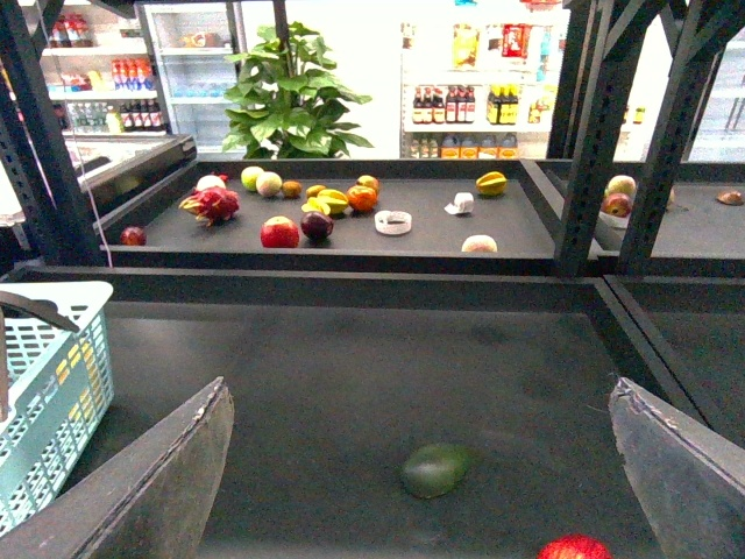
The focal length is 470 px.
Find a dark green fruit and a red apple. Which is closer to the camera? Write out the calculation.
Dark green fruit: pixel (435, 468), depth ≈ 54.7 cm
Red apple: pixel (281, 233), depth ≈ 110.5 cm
Comparison: 54.7 < 110.5
Closer: dark green fruit
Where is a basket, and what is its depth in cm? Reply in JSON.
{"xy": [61, 393], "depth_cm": 53.9}
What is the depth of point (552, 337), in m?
0.829
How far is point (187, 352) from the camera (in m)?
0.812
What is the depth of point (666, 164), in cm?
79.9
